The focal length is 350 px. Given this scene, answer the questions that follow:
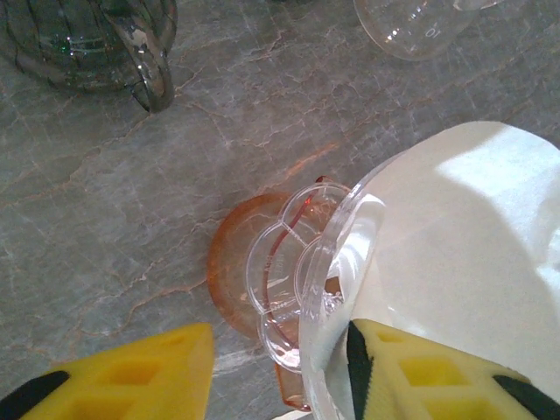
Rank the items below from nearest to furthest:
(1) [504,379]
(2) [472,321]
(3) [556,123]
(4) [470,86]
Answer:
(1) [504,379], (2) [472,321], (4) [470,86], (3) [556,123]

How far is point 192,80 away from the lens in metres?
0.243

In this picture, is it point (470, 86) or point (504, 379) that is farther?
point (470, 86)

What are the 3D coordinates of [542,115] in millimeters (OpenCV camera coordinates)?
(286, -102, 365)

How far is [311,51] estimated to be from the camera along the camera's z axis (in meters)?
0.276

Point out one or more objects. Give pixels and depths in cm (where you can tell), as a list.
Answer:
- clear glass (411, 26)
- filter (464, 254): 11.8 cm
- orange glass vessel (229, 271)
- dark glass vessel (87, 44)

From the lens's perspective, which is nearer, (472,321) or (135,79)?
(472,321)

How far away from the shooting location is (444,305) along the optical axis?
0.400 feet

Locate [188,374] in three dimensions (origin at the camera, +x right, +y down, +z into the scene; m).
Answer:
(-0.019, 0.035, 0.073)

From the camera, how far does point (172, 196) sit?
0.771ft

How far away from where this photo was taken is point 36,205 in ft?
0.682

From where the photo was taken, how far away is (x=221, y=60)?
9.90 inches

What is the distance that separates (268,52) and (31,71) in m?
0.156

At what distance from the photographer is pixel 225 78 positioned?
251mm

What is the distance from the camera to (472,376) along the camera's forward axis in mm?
62

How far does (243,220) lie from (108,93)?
12.4cm

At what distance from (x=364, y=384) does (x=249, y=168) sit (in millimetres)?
195

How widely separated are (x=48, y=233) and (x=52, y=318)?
0.170ft
